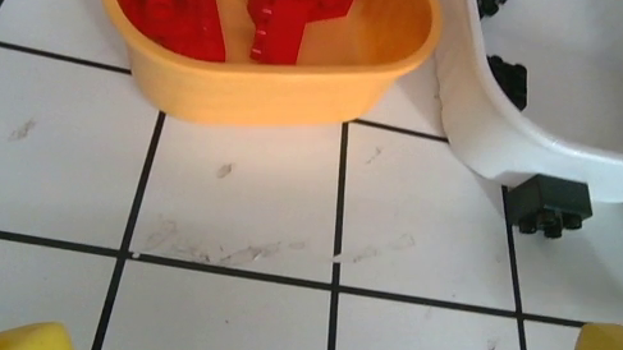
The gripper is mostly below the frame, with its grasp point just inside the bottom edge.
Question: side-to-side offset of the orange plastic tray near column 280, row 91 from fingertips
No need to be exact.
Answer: Estimate: 0.02m to the left.

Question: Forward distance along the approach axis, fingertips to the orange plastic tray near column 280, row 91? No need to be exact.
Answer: Approximately 0.15m.

